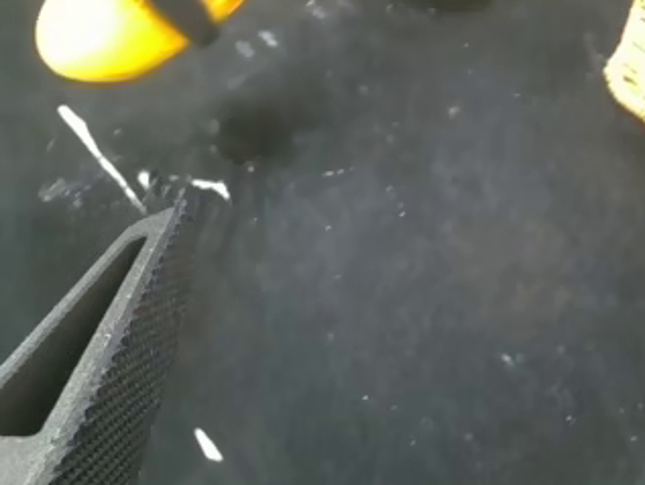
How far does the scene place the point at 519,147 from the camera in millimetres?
336

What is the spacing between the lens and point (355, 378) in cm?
29.7

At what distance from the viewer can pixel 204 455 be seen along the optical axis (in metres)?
0.292

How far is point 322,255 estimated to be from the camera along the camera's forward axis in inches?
12.93

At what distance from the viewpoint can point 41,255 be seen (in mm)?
354

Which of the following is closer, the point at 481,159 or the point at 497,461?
the point at 497,461

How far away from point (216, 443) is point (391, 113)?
19.2 centimetres

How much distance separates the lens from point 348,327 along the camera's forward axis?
1.013 ft

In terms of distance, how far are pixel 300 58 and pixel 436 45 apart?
0.260 ft

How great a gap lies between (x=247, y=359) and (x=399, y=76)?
0.585ft

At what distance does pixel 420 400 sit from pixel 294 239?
103 mm

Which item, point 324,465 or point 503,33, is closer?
point 324,465

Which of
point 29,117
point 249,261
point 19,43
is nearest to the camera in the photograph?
point 249,261

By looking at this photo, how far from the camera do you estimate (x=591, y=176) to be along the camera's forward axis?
321 millimetres

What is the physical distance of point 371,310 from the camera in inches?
12.22

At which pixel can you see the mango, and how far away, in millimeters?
(102,27), 285 millimeters

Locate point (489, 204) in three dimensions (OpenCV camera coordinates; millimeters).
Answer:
(84, -19, 324)

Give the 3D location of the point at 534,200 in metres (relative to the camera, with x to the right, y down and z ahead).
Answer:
(0.106, -0.021, 0.321)
